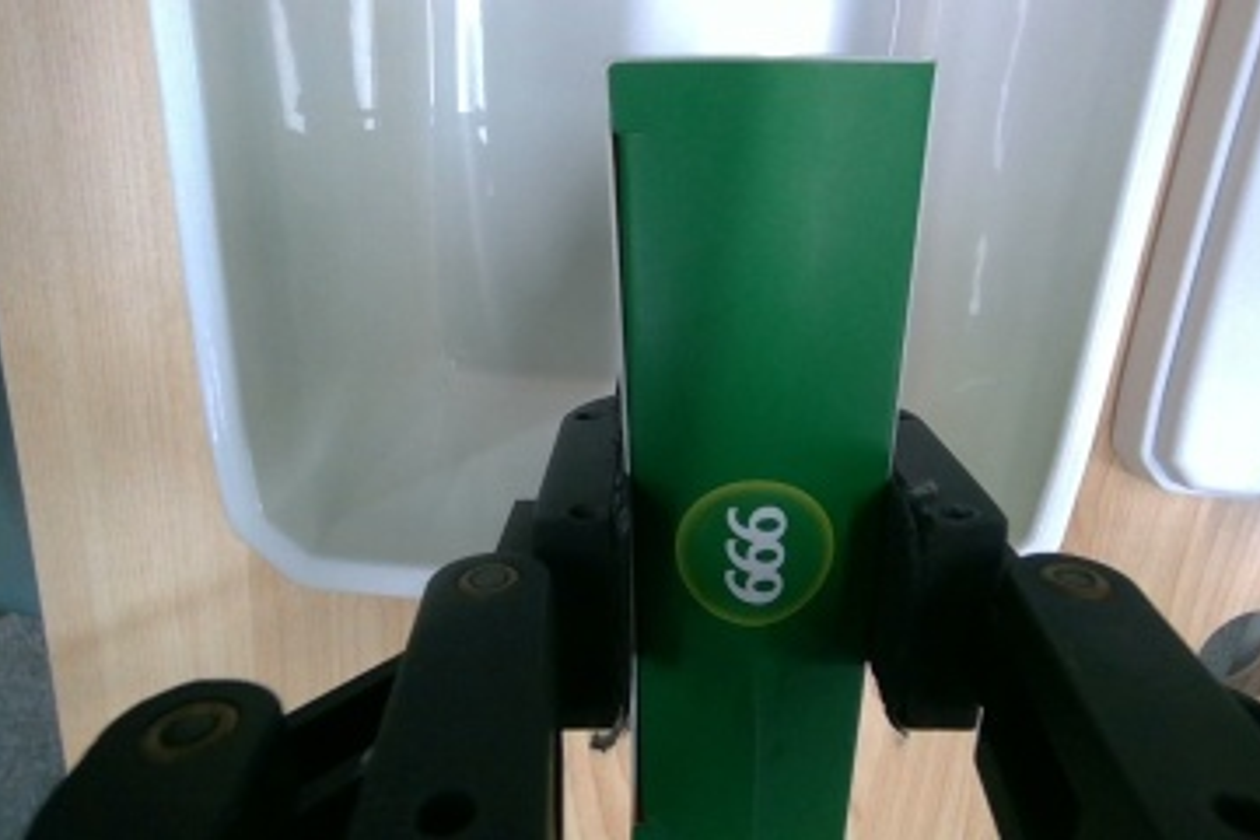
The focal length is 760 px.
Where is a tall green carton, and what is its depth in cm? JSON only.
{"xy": [764, 148], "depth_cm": 7.4}
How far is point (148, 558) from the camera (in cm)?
29.5
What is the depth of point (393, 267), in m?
0.243
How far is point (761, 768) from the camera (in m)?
0.097
